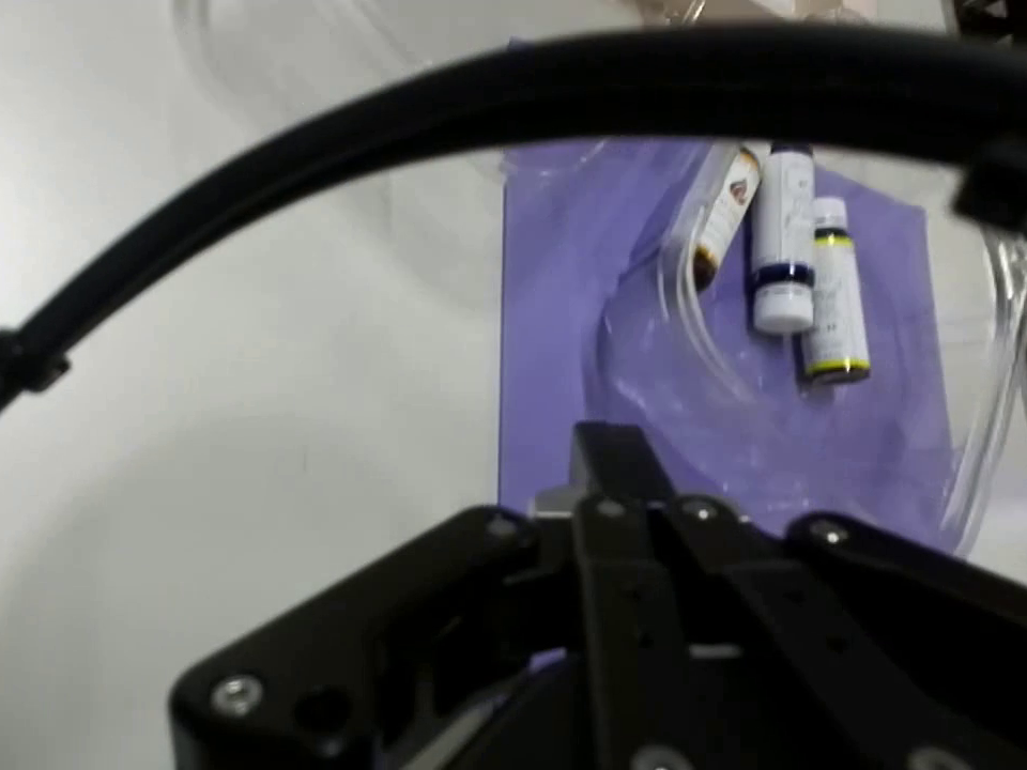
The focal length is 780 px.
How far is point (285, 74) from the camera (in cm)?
23.2
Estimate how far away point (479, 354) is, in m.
0.248
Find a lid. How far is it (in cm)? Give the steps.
Pixel: (782, 301)
Edges: (753, 309), (812, 309)
Span in the image = 812 - 753 = 59 px
Physical span: about 2.3 cm
Depth = focal length * physical span / span in the image = 780 * 2.3 / 59 = 30.4 cm
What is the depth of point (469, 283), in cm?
25.1
